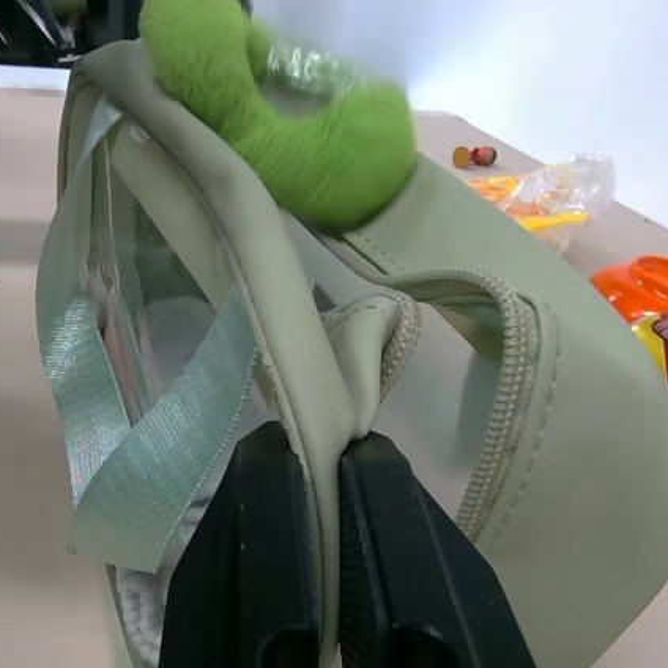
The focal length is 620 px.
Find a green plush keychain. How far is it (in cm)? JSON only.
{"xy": [333, 164], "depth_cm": 13.6}
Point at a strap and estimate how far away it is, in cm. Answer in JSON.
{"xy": [139, 476], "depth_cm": 13.5}
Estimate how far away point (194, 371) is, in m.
0.123
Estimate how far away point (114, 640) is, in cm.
20.6
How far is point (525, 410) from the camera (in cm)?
9.3
